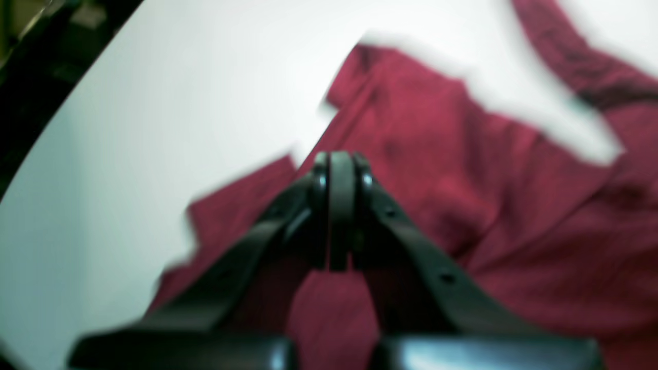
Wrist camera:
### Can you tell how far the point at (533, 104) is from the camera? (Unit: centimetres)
It's about 27.1 centimetres away.

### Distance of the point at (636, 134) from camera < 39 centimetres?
yes

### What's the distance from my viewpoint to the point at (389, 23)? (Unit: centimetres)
Close to 30.1 centimetres.

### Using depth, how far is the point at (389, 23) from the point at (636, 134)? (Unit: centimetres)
Roughly 26.1 centimetres in a straight line.

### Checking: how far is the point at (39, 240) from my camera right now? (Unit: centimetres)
Its depth is about 21.8 centimetres.

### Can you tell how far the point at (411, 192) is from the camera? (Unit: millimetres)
238 millimetres, roughly.

